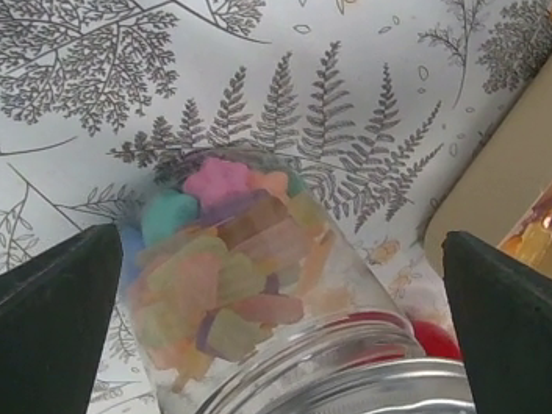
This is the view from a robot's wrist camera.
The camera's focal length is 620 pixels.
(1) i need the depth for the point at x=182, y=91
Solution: roughly 20.6 centimetres
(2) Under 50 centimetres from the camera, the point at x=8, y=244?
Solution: yes
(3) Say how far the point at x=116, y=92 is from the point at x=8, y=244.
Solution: roughly 6.9 centimetres
